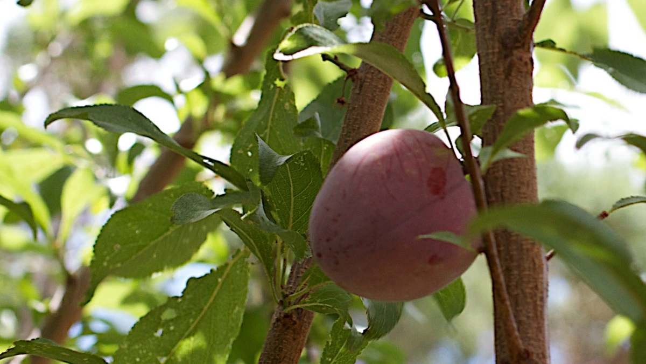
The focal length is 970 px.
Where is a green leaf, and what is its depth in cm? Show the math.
Position in the image: (145, 129)
Edges: (50, 114), (246, 184)
Apparent span = sqrt((246 - 50)^2 + (184 - 114)^2) = 208 px
Physical span: about 6.5 cm
Distance = focal length * physical span / apparent span = 970 * 6.5 / 208 = 30.3 cm
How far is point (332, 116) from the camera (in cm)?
36.7
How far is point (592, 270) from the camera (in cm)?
19.2
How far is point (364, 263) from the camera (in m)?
0.236
